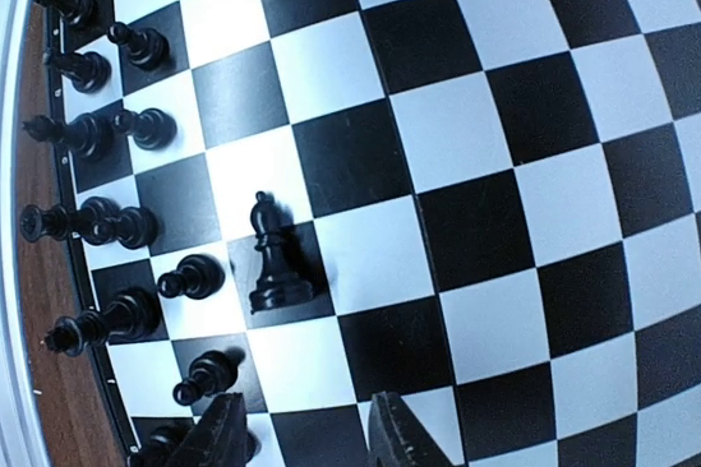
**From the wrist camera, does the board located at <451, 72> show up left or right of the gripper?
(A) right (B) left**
A

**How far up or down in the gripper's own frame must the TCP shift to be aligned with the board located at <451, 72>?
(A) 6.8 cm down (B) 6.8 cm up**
B

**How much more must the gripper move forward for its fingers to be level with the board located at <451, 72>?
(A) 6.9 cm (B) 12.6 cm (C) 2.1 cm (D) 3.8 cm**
A

